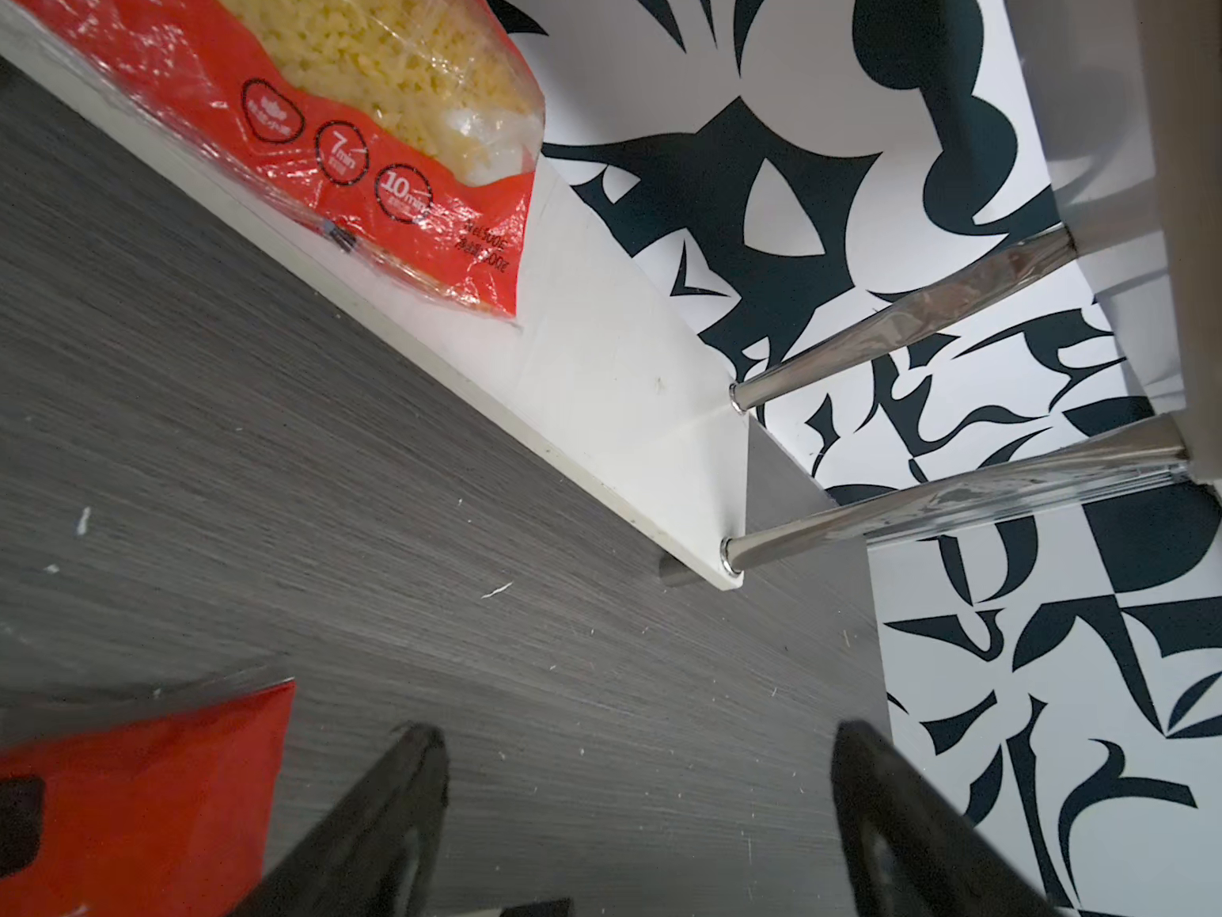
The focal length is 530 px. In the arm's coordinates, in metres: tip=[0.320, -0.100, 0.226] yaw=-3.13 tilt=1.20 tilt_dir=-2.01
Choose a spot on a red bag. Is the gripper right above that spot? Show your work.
Red bag: at (81, 840)
Where the gripper would land: (256, 776)
Error right in the image ≈ -0.044 m
Error up in the image ≈ -0.015 m
Image right, in the arm's axes = (cos(yaw), sin(yaw)) = (cos(-3.13), sin(-3.13)) = (-1.000, -0.012)
Image up, in the arm's axes = (-sin(yaw), cos(yaw)) = (0.012, -1.000)
Move = error right × image right + error up × image up = -0.044 × (-1.000, -0.012) + (-0.015) × (0.012, -1.000) = (0.044, 0.016) m
New position = tip + move = (0.320, -0.100) + (0.044, 0.016) = (0.364, -0.084) m
Distance to move = √(0.044² + 0.016²) = 0.047 m
Lined up (within 0.02 m)? 0.047 ≥ 0.02, so no
